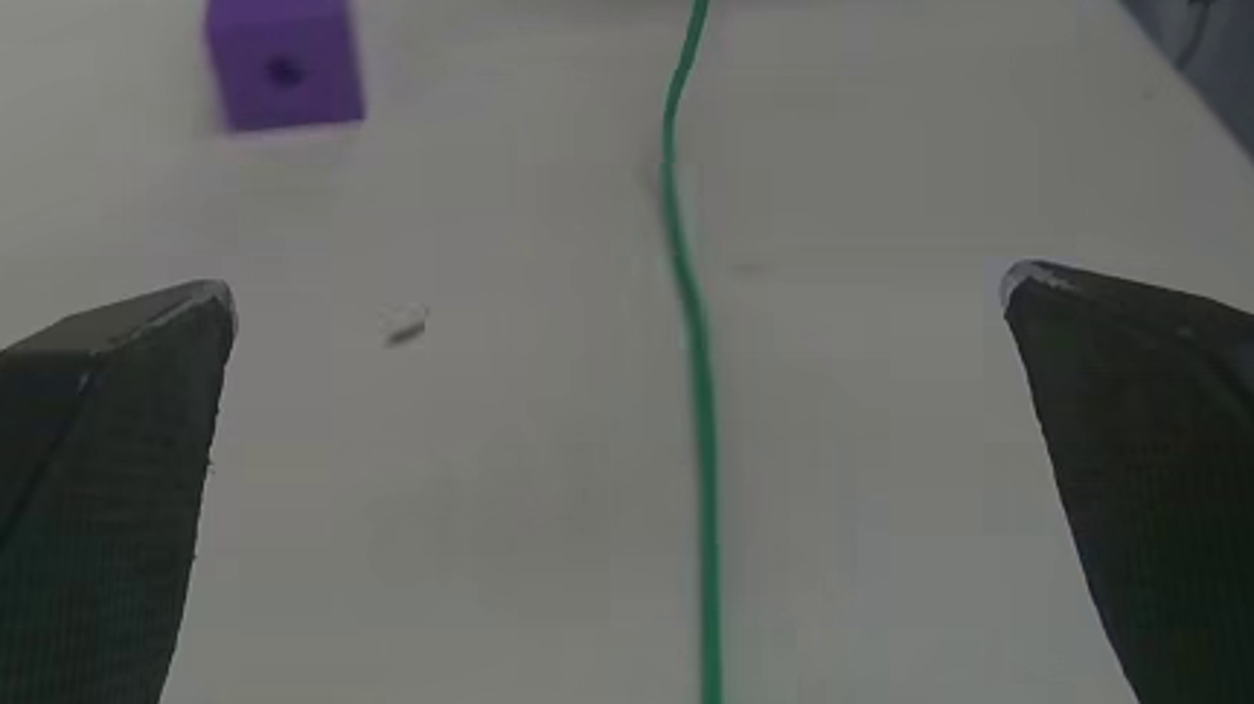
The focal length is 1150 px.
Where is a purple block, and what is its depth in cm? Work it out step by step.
Position in the image: (280, 33)
Opposite edges: (207, 44), (352, 28)
Apparent size = √((352 - 207)² + (44 - 28)²) = 146 px
True size ≈ 3.1 cm
Depth = focal length · true size / apparent size = 1150 · 3.1 / 146 = 24.4 cm
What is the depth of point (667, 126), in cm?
25.2
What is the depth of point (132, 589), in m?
0.076
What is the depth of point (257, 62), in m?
0.247
